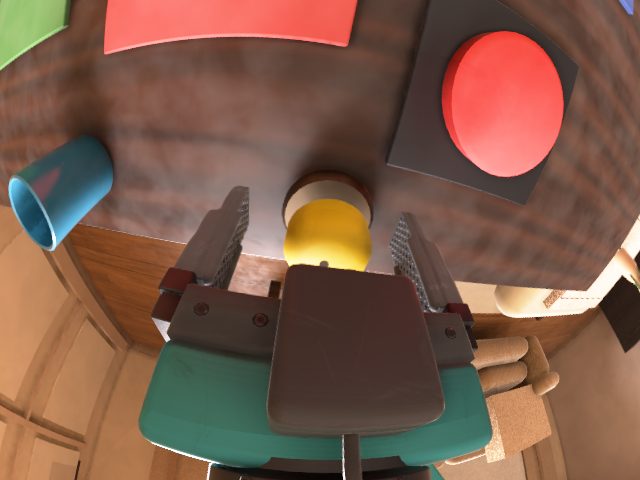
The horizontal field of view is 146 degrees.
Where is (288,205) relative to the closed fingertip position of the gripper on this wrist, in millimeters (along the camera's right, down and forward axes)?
(-25, -10, 22)

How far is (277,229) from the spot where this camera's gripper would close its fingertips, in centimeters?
6.3

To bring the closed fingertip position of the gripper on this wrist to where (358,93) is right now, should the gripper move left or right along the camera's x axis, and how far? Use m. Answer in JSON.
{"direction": "right", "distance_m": 0.022}

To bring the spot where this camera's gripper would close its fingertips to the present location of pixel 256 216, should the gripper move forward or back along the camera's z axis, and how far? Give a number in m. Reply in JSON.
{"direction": "forward", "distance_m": 0.042}

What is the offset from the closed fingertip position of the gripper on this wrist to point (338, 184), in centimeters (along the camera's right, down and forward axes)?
(1.0, -2.3, 1.0)

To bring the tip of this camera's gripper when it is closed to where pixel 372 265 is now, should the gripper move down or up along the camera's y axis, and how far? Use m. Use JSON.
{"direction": "down", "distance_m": 0.038}

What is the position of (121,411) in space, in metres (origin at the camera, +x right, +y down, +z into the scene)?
(-2.074, 1.792, 1.600)

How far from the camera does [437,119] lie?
0.444 ft

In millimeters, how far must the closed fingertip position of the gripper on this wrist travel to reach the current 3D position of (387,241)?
80

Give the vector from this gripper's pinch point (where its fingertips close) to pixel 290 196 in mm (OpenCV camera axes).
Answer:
(-23, -16, 18)

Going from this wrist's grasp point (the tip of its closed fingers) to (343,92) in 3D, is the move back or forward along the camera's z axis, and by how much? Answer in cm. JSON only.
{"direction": "back", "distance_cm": 1.8}

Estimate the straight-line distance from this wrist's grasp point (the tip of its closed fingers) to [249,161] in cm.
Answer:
6.9

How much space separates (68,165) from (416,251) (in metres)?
0.247

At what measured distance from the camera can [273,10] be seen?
100 millimetres

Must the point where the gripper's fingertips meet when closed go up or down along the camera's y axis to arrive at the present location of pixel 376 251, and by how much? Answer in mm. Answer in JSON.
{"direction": "down", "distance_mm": 25}

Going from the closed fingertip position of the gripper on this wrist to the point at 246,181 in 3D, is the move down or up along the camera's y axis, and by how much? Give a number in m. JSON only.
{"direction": "up", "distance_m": 0.029}

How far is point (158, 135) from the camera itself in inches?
6.05

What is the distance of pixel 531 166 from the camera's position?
12.9 cm

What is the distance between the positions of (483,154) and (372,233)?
0.361ft

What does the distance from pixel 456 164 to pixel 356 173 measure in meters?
0.073
